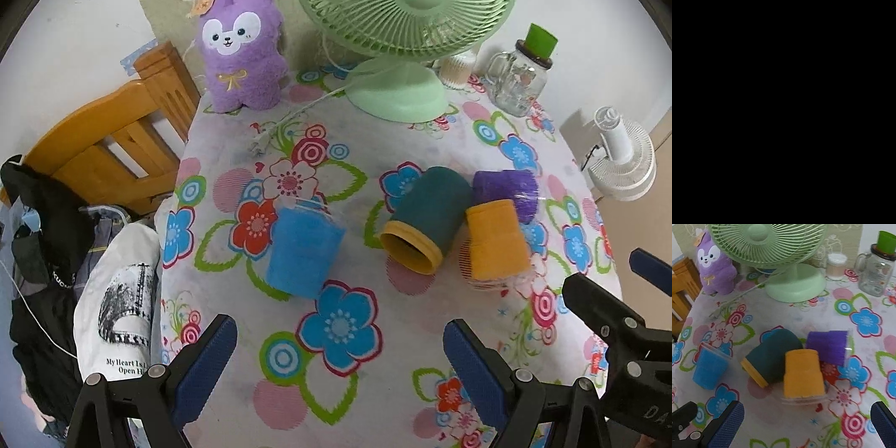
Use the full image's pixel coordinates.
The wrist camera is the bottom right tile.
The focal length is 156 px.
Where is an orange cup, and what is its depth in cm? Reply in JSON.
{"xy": [803, 372], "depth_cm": 23.5}
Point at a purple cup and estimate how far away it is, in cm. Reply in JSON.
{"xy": [828, 347], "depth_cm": 25.7}
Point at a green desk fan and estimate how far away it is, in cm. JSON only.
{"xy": [780, 248], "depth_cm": 21.2}
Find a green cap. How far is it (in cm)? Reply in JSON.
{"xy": [887, 243], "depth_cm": 24.6}
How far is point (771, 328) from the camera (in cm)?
34.9
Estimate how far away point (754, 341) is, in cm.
33.5
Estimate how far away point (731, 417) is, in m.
0.09
